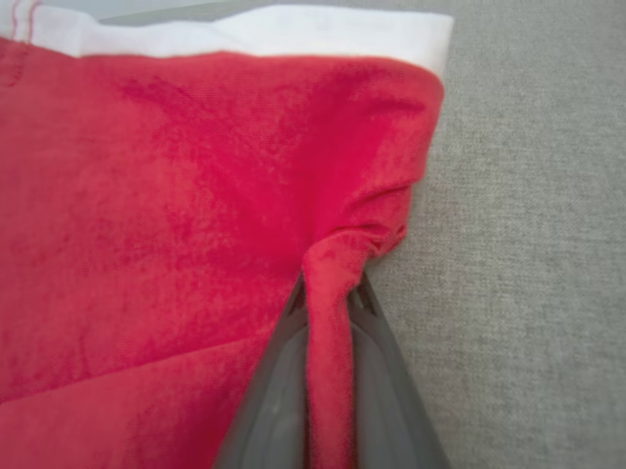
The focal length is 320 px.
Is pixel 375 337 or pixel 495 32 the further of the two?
pixel 495 32

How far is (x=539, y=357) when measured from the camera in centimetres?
7.7

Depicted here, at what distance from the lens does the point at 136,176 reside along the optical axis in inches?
4.67

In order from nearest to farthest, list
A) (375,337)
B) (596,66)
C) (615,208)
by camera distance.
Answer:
(375,337) → (615,208) → (596,66)

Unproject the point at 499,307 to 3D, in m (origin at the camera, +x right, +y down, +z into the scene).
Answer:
(0.051, 0.020, 0.085)

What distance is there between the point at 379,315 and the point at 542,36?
0.561ft

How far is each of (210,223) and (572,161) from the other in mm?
125

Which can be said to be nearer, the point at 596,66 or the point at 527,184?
the point at 527,184

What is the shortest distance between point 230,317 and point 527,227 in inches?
3.64

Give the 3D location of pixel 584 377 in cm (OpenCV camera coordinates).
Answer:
(6.7, 3.6, 7.3)

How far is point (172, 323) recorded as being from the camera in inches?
3.67

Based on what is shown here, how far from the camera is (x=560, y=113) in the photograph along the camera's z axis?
0.381ft

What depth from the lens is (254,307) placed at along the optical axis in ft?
0.303

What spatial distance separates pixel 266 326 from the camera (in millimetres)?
89

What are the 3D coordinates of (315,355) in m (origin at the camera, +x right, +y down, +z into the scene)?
(0.001, 0.026, 0.069)

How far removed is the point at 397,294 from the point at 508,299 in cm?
3.1

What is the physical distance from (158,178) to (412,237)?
0.293 ft

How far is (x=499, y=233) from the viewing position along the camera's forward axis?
0.311 feet

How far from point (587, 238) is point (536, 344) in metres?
0.038

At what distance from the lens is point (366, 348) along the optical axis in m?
0.069

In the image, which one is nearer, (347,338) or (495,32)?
(347,338)

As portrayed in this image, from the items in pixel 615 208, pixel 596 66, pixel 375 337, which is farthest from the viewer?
pixel 596 66

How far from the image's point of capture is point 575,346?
3.00 inches
